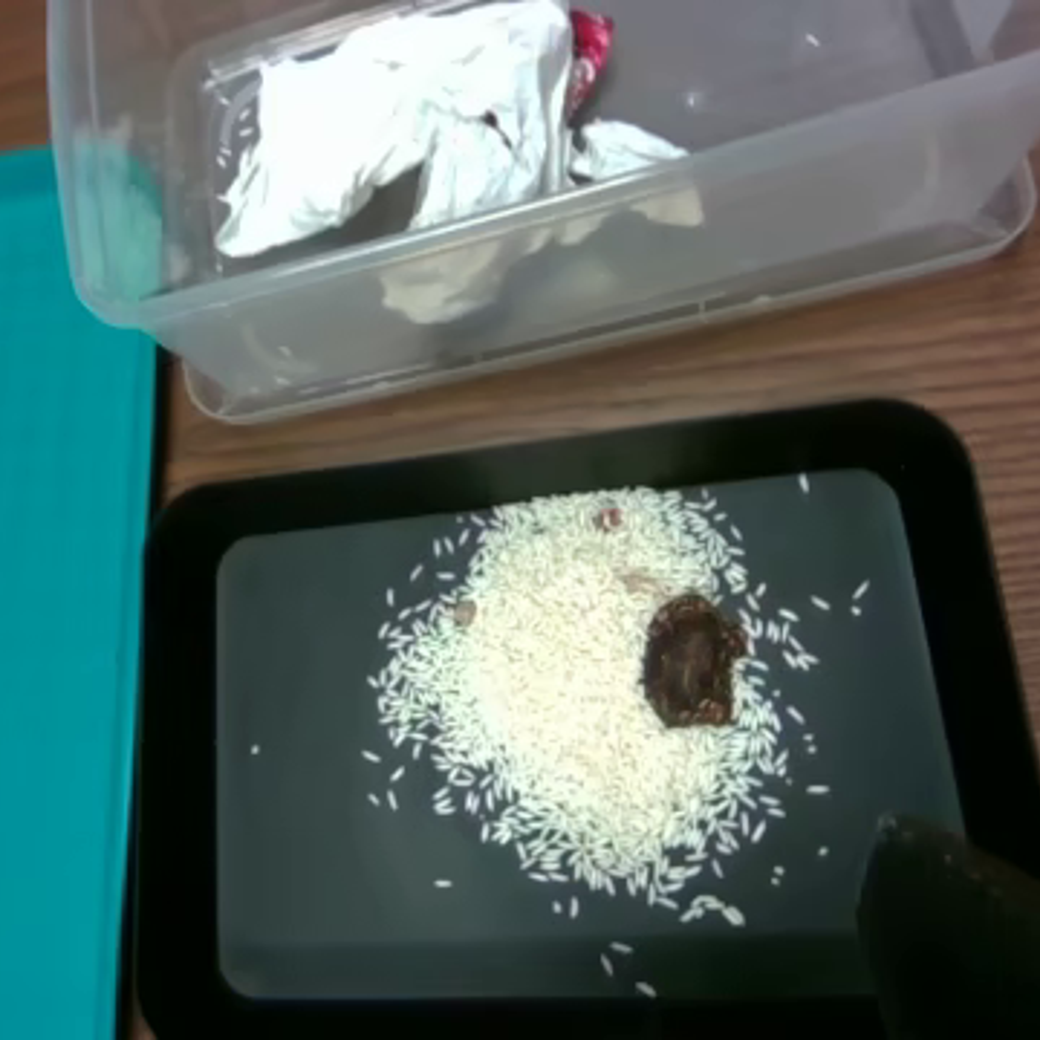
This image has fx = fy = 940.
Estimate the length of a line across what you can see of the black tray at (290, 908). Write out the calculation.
Actual span ≈ 27.5 cm
Edge pixels: (142, 727), (1023, 714)
Span in the image = √((1023 − 142)² + (727 − 714)²) = 881 px
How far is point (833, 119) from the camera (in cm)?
25.1
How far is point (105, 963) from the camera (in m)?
0.333
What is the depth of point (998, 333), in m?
0.327
